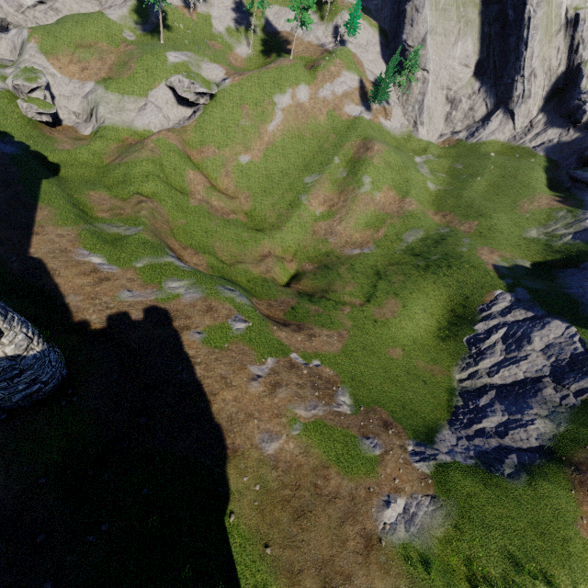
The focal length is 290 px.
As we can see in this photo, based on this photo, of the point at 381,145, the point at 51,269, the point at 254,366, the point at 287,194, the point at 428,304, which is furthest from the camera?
the point at 381,145

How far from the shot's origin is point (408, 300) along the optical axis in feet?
116

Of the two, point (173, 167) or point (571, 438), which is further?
point (173, 167)

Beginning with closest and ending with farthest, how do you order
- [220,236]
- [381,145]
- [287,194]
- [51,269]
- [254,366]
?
1. [254,366]
2. [51,269]
3. [220,236]
4. [287,194]
5. [381,145]

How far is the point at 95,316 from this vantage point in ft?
70.6

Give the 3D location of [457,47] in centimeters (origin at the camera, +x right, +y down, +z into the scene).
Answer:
(3229, -4885, 5822)

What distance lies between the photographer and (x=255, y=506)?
50.3 ft

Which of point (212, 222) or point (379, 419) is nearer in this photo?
point (379, 419)

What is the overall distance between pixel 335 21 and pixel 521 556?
83.0 meters

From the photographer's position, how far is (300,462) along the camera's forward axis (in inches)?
694

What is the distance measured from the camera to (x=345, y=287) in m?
37.1

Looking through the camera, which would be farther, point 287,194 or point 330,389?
point 287,194

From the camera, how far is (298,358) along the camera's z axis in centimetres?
2520

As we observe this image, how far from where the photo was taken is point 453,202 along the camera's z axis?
50.2m

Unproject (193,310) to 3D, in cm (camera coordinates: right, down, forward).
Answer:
(-830, 140, 2425)

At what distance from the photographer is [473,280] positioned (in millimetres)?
36469

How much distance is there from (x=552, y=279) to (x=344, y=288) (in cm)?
2562

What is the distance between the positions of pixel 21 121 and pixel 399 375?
54.6 metres

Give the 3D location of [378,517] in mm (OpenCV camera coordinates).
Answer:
(4597, 12234, 16078)

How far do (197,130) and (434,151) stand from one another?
150 feet

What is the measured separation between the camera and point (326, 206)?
47.5m

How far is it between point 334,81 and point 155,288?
178ft

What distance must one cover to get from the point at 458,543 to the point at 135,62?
67100 mm
